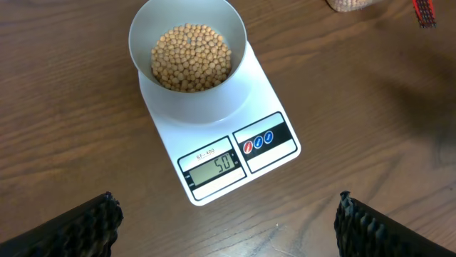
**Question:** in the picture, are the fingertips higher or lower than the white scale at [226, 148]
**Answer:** lower

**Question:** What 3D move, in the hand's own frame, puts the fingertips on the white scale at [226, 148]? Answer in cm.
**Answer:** 0.3 cm to the left, 7.3 cm down, 17.1 cm forward

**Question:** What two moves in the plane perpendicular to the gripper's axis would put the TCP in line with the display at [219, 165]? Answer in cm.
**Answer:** 1.2 cm to the left, 9.0 cm down

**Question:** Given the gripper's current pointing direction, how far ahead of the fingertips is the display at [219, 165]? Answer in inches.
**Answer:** 6.3 in

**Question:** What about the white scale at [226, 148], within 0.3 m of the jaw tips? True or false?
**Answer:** true

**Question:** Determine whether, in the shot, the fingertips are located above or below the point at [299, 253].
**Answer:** above

